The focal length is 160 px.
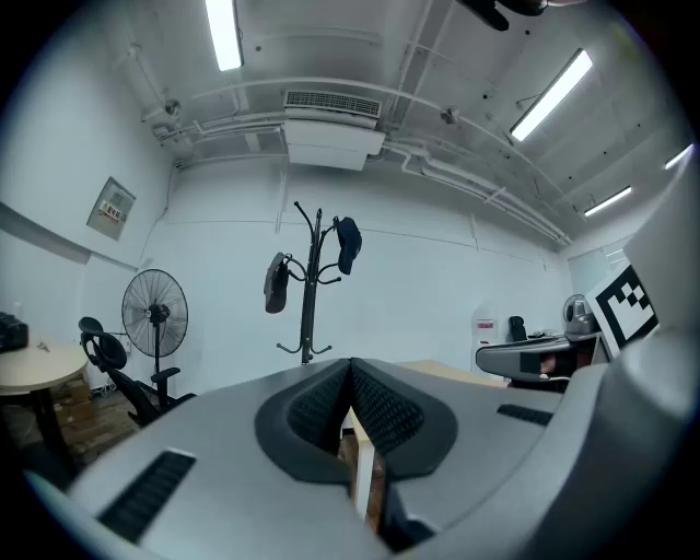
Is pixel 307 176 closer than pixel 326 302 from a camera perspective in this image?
No

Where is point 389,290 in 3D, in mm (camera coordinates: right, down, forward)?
(425, 140, 1740)

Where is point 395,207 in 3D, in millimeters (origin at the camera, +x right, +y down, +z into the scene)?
(586, -910, 2016)

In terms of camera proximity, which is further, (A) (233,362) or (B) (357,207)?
(B) (357,207)

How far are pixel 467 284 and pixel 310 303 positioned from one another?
2114 mm

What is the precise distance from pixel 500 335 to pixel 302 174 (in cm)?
351.8

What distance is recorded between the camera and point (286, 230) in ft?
5.643

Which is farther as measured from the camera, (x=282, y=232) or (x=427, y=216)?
(x=427, y=216)

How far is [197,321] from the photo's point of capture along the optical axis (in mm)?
1354

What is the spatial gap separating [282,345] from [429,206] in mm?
2520

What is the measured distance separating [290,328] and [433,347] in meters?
1.551

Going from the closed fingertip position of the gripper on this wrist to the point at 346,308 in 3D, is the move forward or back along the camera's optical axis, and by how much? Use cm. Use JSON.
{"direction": "forward", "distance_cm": 151.0}

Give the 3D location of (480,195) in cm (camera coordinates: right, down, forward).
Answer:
(190.5, -120.1, 190.4)

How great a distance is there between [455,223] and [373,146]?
1.575 metres

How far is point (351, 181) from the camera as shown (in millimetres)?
2001

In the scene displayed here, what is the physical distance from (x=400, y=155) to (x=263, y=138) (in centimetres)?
196.2

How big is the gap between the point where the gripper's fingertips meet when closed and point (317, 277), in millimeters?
705

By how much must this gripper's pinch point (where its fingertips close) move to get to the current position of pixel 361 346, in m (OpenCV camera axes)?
(0.103, 0.626, 1.447)

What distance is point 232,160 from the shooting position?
5.873 feet

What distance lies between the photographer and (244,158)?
1.814m

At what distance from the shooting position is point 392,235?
6.254ft

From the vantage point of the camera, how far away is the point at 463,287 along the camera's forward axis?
1920 millimetres

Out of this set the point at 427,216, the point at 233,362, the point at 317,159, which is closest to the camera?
the point at 233,362

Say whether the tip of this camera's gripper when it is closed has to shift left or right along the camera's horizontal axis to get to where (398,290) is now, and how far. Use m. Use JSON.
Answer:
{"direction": "right", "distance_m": 0.519}

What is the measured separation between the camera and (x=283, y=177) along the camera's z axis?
1816 millimetres

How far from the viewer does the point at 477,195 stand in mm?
1926

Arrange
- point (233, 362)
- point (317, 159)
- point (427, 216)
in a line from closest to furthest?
point (233, 362), point (317, 159), point (427, 216)
